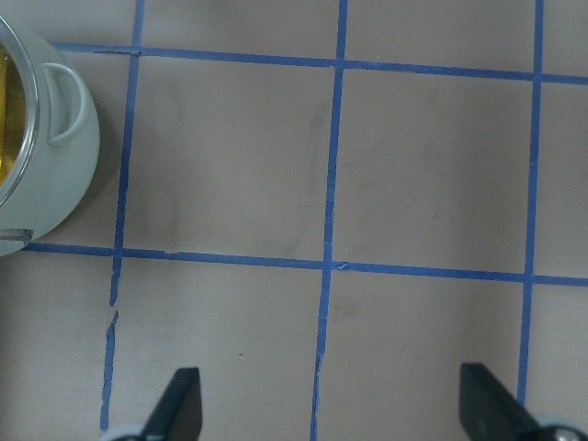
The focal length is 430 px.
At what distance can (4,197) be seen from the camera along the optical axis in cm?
35.9

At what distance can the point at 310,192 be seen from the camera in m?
0.498

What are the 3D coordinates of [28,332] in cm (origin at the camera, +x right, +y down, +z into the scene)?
(-30.9, 12.8, 49.3)

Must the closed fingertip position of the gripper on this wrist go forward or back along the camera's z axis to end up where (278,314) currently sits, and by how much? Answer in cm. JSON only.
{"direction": "forward", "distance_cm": 33.4}

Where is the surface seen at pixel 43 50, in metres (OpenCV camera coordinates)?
(-0.233, -0.159, 0.392)

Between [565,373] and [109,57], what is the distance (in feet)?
2.128

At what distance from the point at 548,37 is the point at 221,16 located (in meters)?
0.387

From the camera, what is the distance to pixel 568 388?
1.620ft

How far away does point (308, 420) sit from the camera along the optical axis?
492 millimetres

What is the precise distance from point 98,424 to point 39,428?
0.225ft

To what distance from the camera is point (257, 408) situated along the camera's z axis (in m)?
0.492

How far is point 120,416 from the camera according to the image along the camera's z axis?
491mm

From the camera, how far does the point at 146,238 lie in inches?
19.53

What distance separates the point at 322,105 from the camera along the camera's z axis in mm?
500

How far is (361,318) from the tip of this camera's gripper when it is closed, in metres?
0.345

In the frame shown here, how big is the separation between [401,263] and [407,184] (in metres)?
0.093

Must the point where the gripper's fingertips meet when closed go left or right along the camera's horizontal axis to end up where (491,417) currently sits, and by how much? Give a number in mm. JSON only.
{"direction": "right", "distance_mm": 44}

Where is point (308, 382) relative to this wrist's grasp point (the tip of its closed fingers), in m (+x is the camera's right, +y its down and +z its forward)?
(0.003, 0.128, 0.332)

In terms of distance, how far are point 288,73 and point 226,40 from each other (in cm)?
8.2

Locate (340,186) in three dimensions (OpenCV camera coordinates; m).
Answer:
(0.053, -0.042, 0.498)

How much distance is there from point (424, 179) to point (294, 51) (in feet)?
0.701

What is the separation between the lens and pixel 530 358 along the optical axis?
494 millimetres
